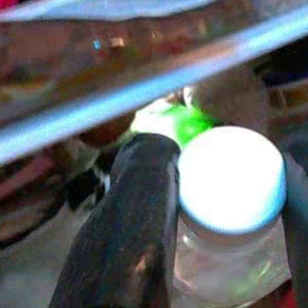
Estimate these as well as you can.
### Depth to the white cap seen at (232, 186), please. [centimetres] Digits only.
8.5

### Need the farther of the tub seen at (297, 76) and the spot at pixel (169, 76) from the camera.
tub seen at (297, 76)

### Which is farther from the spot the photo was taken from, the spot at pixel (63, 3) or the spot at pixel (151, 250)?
spot at pixel (63, 3)

